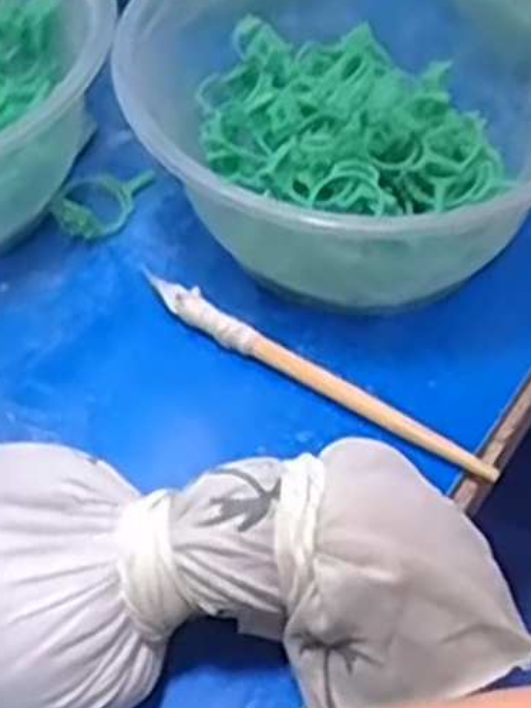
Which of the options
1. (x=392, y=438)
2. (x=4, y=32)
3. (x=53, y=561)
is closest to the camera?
(x=53, y=561)

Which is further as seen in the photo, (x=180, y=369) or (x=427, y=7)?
(x=427, y=7)

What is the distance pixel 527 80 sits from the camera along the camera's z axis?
346 millimetres

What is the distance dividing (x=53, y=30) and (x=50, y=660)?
0.688 feet

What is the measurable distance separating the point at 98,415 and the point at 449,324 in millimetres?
106

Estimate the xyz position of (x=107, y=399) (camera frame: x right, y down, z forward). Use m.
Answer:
(-0.044, 0.013, 0.318)

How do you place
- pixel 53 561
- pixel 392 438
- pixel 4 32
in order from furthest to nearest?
pixel 4 32 → pixel 392 438 → pixel 53 561

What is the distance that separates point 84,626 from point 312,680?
0.180ft

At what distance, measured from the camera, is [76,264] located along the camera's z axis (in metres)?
0.353

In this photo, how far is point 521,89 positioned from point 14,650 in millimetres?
227

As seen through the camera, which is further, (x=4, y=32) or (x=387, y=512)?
(x=4, y=32)

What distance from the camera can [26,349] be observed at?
0.331 metres

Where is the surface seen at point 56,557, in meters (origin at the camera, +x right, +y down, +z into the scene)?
(-0.045, 0.044, 0.241)

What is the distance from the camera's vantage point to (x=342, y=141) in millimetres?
316

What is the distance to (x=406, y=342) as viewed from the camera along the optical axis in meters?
0.328

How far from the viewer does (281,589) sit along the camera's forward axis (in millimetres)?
246

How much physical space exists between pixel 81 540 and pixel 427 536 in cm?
7.7

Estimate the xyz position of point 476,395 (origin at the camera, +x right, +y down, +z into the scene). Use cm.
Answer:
(6.1, 1.2, 31.8)

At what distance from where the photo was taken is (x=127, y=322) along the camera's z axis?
0.335 m

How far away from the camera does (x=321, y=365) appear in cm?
32.2

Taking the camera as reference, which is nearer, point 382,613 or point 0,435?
point 382,613

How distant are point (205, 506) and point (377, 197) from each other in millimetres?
112

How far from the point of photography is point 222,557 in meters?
0.242
